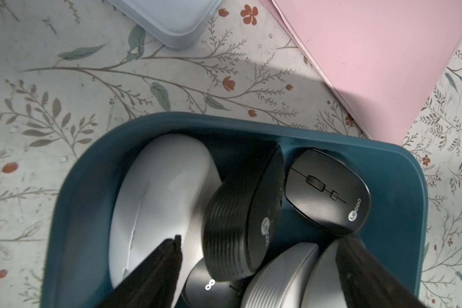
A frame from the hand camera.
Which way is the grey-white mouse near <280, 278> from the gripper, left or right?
Right.
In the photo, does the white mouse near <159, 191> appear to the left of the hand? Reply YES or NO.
YES.
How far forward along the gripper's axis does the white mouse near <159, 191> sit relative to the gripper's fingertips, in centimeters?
2.5 cm.
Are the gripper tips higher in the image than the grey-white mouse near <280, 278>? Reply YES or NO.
YES.
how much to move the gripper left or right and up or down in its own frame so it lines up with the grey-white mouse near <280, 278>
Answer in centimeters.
Right: 1.7 cm; down: 5.9 cm.
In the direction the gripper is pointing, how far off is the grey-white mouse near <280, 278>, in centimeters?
2.0 cm.
